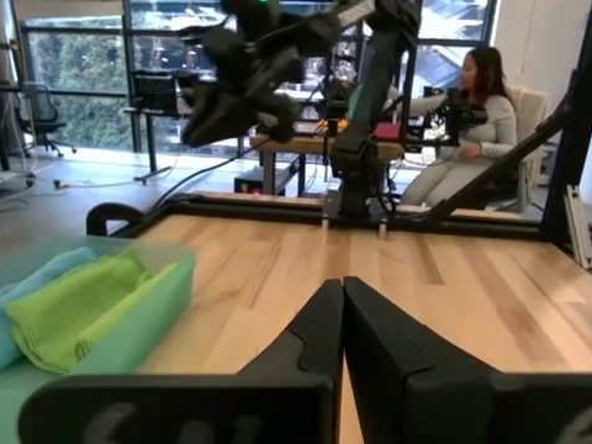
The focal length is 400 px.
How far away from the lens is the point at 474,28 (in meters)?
3.56

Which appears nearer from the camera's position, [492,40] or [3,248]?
[3,248]

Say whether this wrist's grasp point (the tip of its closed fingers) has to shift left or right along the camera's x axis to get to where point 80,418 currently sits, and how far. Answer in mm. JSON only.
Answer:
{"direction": "left", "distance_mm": 31}

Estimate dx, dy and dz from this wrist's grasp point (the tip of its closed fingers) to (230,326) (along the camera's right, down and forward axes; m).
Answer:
(-0.084, 0.094, 0.327)

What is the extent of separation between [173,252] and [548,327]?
0.45 meters

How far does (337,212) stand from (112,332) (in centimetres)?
53.3

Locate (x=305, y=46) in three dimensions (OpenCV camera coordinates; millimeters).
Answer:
(13, -244, 555)

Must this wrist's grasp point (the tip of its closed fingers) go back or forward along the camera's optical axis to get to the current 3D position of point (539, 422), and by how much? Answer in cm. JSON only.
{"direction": "back", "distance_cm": 7.4}

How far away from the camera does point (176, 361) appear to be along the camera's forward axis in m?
0.38

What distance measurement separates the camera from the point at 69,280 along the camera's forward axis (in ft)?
1.29

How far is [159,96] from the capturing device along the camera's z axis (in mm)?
3971

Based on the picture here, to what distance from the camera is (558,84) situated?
11.239 ft

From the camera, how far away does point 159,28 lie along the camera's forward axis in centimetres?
402.2

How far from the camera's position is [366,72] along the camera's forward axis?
0.73 metres

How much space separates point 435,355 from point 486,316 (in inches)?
18.46

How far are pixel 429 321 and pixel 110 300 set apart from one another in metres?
0.35

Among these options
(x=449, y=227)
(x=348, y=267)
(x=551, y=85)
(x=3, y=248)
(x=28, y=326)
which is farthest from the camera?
(x=551, y=85)

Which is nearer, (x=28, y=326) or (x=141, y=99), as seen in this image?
(x=28, y=326)

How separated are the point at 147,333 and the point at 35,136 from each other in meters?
4.82

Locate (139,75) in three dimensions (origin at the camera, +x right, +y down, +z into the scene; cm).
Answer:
(-153.4, -143.8, 394.5)

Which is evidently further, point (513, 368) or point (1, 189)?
point (1, 189)

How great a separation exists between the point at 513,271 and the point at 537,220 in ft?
0.75

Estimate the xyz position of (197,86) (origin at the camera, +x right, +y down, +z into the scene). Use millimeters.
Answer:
(-128, -177, 525)

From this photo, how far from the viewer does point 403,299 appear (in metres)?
0.51

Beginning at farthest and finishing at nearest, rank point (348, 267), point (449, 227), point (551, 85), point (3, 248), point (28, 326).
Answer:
point (551, 85), point (3, 248), point (449, 227), point (348, 267), point (28, 326)

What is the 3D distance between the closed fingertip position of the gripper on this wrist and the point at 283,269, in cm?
47.2

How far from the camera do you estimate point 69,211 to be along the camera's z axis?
3.50 metres
